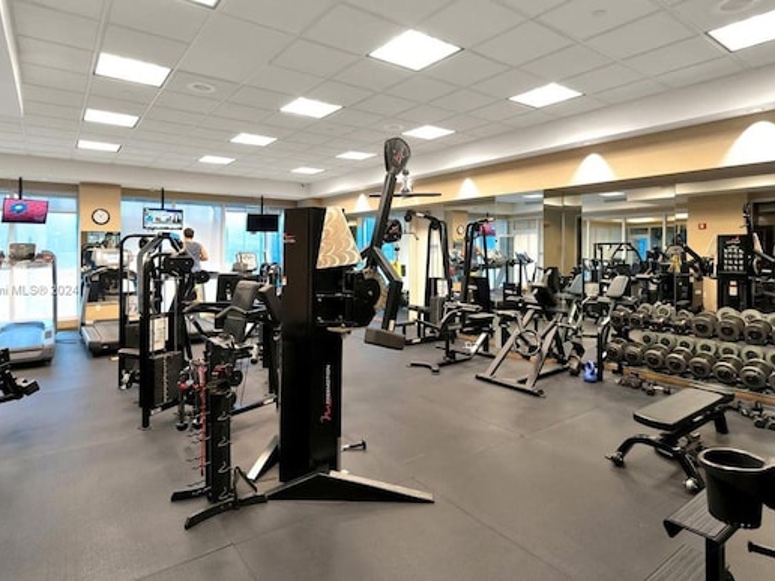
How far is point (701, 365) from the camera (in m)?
4.95
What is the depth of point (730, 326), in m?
4.91
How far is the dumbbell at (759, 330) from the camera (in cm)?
472.3
